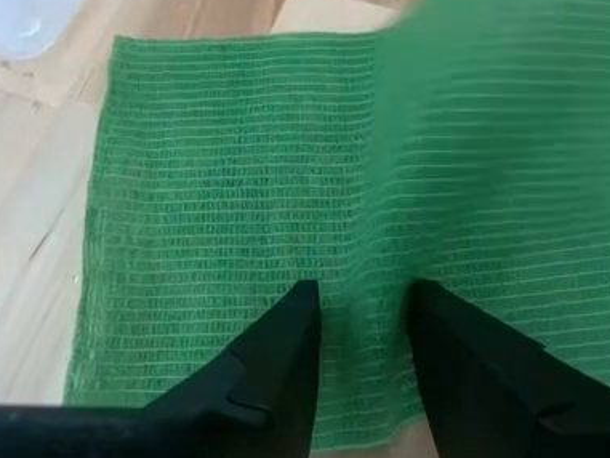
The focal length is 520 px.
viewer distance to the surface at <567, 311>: 10.5 cm
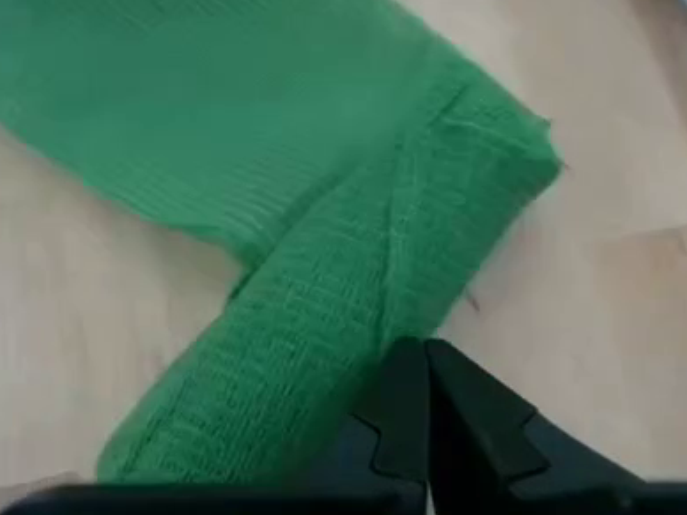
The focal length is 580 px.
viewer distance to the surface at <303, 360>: 11.2 cm
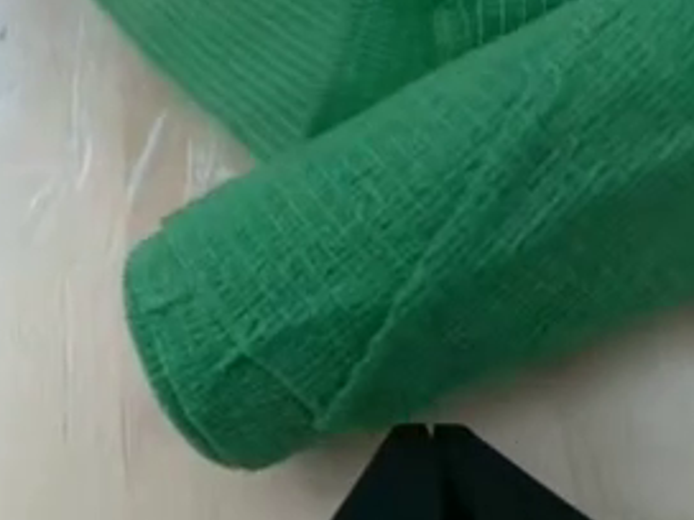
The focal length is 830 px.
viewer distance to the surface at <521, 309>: 10.6 cm
